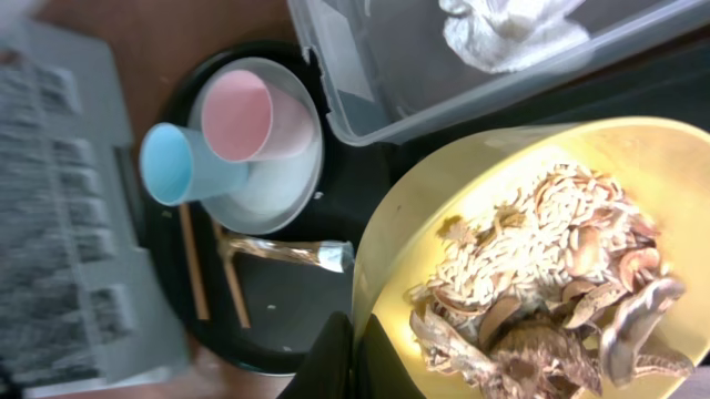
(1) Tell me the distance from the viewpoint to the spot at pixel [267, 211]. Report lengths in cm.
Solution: 40.3 centimeters
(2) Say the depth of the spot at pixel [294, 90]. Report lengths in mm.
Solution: 355 millimeters
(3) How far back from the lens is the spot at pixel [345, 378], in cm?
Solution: 7.2 centimeters
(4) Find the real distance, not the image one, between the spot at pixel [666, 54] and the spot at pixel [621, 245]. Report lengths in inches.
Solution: 7.8 inches
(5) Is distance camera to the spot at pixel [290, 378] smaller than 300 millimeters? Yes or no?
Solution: No
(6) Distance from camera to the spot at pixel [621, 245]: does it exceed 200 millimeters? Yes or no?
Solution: No
